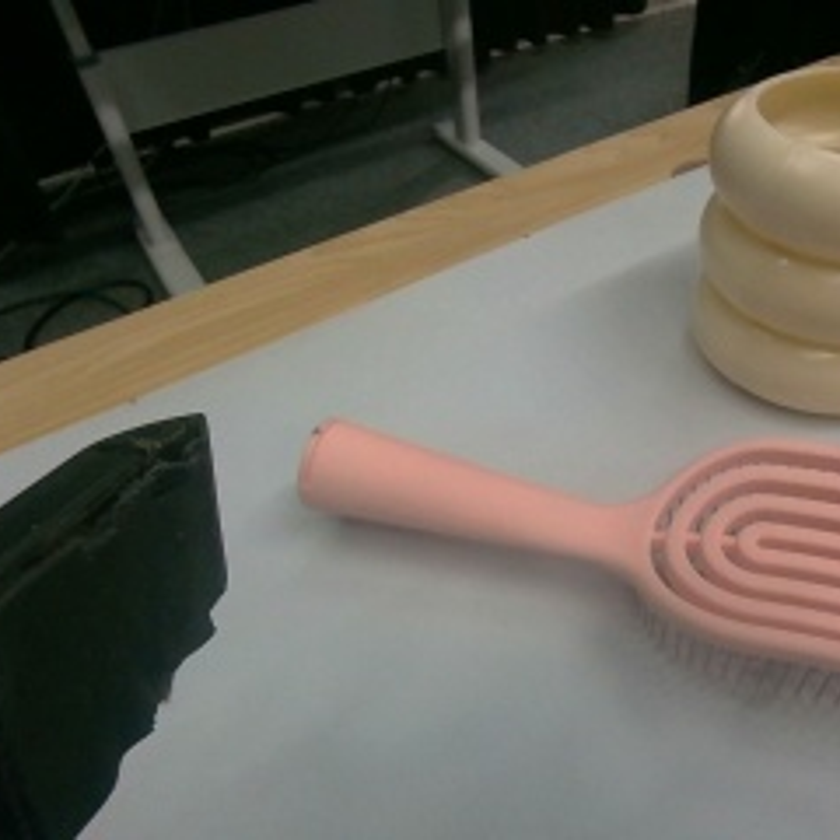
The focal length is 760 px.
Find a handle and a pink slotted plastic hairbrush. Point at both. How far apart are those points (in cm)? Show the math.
Handle: at (379, 481), depth ≈ 23.4 cm
Pink slotted plastic hairbrush: at (792, 551), depth ≈ 20.8 cm
Difference across the image ≈ 11.9 cm
Depth difference = 23.4 − 20.8 = 2.6 cm
Total distance = √(difference across the image² + depth difference²) = √(11.9² + 2.6²) = 12.2 cm
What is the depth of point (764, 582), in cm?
19.8
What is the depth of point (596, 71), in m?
2.214
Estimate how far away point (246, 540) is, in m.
0.256
